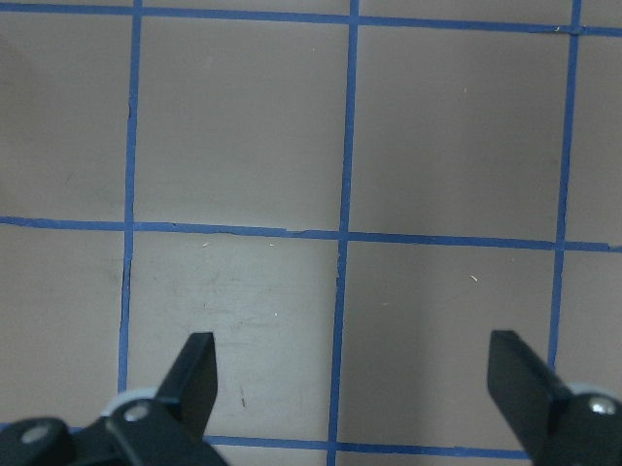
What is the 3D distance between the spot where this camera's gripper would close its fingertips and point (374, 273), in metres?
0.350

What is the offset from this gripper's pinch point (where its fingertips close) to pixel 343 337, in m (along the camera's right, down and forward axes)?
(0.016, 0.080, 0.349)

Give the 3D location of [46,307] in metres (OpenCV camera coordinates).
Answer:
(-0.307, 0.085, 0.511)

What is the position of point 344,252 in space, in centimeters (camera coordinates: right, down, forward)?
(2.8, 2.4, 50.5)

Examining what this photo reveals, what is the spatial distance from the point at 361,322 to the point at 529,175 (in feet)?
0.812

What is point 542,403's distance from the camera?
4.28 inches

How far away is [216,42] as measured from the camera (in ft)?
1.641

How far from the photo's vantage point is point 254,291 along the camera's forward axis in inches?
19.99

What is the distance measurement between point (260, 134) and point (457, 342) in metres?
0.318

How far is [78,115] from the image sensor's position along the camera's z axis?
50.5 centimetres

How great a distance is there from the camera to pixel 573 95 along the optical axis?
498mm

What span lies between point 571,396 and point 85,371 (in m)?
0.532

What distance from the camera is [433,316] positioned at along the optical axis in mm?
506

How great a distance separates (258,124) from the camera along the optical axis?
503 millimetres

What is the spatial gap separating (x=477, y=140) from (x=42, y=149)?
48.4 centimetres

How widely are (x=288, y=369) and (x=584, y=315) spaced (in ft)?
1.103

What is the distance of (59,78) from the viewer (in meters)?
0.503

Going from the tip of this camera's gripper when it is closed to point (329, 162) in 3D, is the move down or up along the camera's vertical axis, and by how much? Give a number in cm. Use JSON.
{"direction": "up", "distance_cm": 11.5}

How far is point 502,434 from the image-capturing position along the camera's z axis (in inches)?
20.06

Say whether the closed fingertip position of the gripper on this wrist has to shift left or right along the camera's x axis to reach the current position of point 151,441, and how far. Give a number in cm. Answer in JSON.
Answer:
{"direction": "left", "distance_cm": 4.4}

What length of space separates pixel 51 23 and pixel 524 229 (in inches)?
22.53

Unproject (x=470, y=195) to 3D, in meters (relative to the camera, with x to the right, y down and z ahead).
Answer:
(0.168, -0.040, 0.502)
